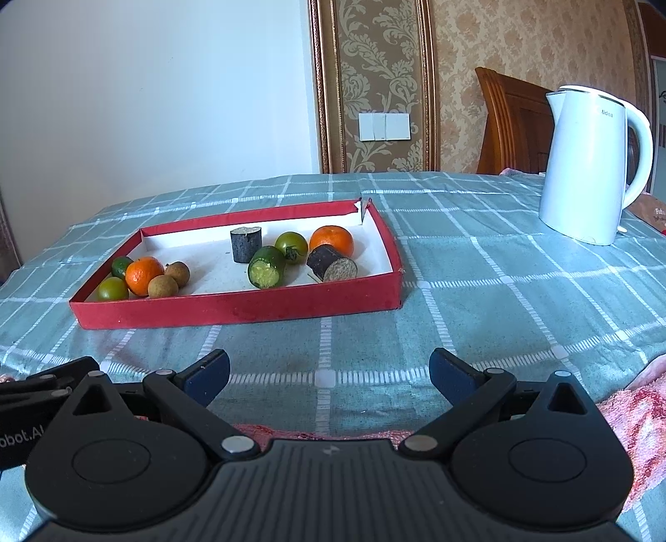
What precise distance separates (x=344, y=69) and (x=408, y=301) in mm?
817

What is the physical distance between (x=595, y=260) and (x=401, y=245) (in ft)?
0.894

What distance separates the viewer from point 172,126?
0.793 m

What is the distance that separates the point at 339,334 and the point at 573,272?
0.282 meters

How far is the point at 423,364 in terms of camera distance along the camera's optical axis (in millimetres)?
198

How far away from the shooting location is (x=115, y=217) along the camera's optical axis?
0.570 metres

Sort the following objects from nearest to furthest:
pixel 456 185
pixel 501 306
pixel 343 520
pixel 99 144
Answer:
1. pixel 343 520
2. pixel 501 306
3. pixel 456 185
4. pixel 99 144

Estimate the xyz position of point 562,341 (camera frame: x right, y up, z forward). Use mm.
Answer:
(187, -51, 195)

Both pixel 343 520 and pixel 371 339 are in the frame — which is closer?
pixel 343 520

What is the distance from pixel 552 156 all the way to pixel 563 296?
270 millimetres

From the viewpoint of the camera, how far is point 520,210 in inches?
18.17

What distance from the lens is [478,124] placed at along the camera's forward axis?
3.325 ft

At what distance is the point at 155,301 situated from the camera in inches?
8.79

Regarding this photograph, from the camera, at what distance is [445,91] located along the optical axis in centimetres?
92.2

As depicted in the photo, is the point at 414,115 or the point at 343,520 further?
the point at 414,115

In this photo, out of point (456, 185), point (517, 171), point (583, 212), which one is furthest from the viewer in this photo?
point (517, 171)

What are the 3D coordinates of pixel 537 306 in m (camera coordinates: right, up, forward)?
(0.188, -0.026, 0.238)

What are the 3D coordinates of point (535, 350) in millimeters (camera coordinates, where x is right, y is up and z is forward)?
(154, -55, 193)

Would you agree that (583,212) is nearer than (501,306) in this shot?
No

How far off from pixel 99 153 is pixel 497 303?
1.119 metres

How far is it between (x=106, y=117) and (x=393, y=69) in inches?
36.69

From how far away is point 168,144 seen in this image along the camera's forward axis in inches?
32.13

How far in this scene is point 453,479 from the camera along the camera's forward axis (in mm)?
44
